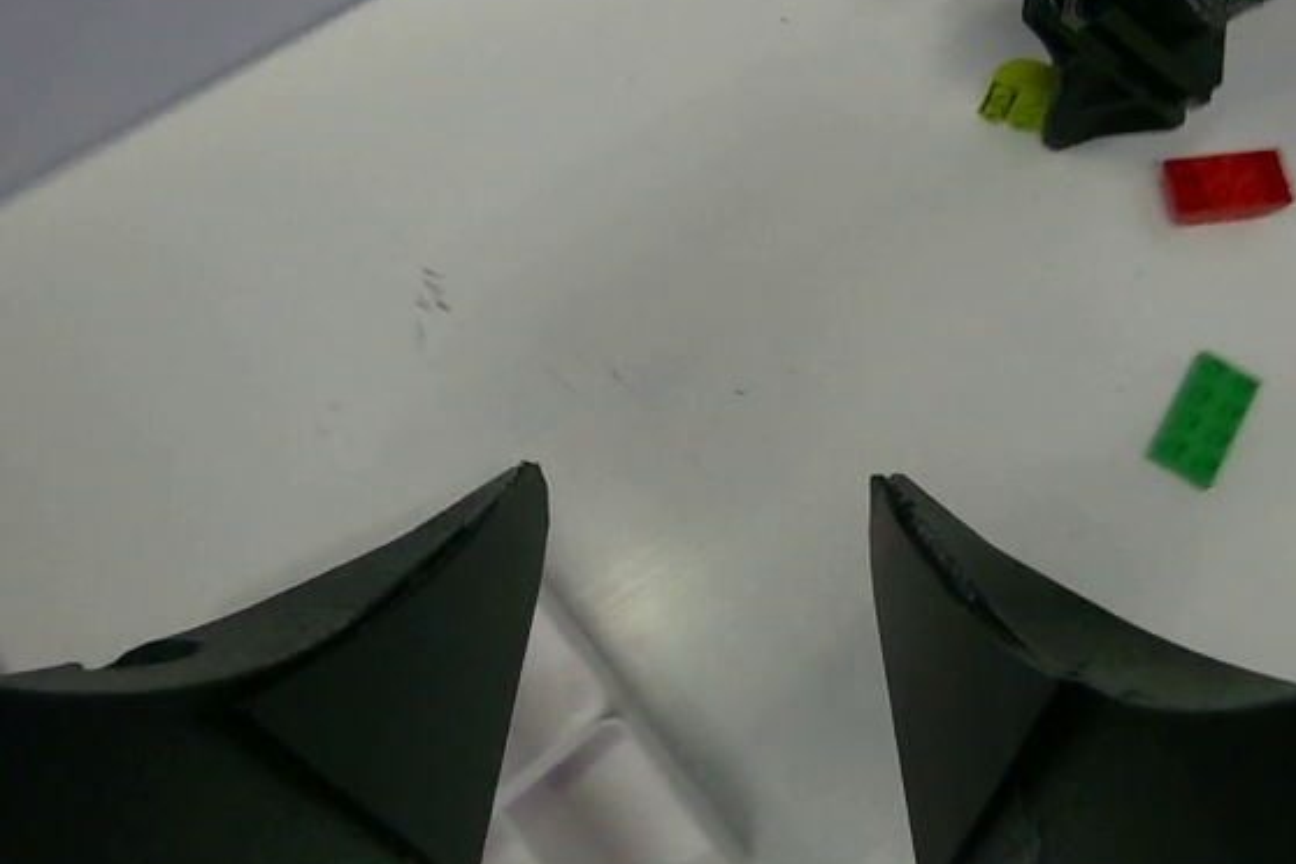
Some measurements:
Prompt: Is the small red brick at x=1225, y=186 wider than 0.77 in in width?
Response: yep

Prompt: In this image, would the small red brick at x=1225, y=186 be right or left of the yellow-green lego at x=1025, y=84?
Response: right

